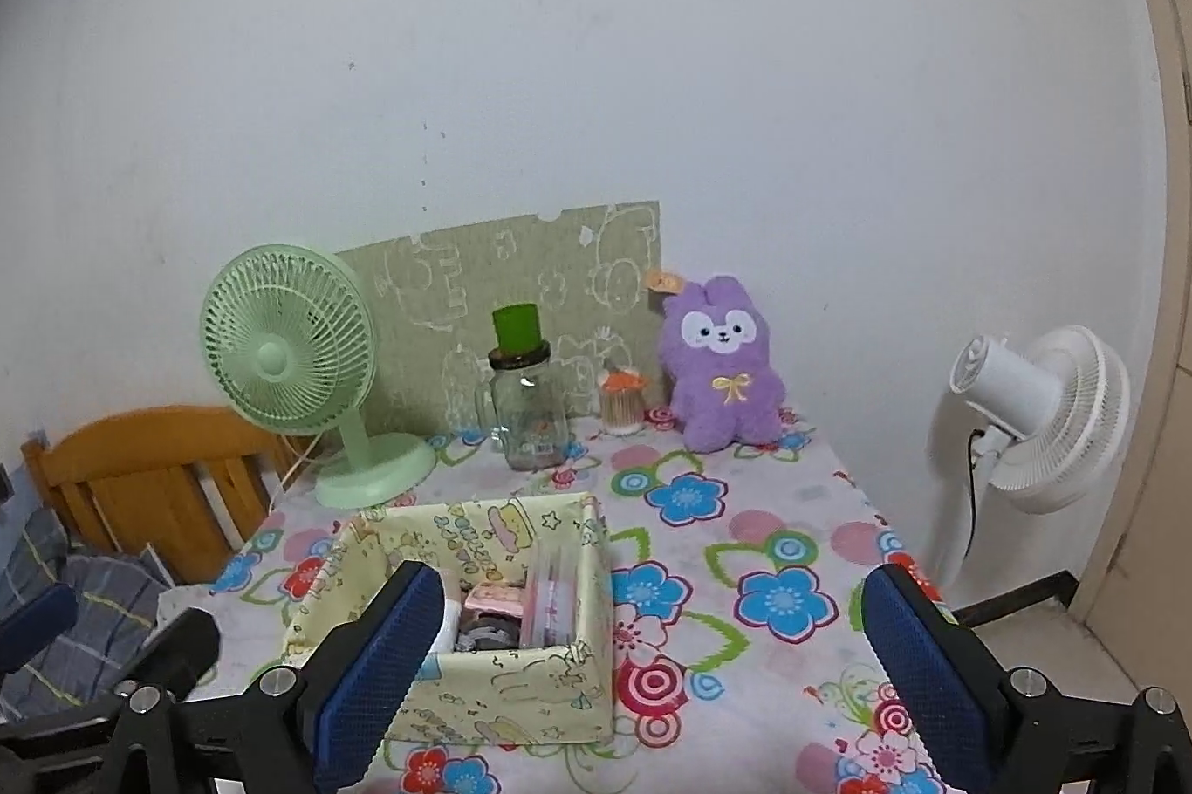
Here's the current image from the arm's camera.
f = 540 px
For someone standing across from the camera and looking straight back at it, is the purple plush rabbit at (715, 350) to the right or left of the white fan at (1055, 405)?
right
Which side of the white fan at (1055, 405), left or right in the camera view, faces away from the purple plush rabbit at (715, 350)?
right
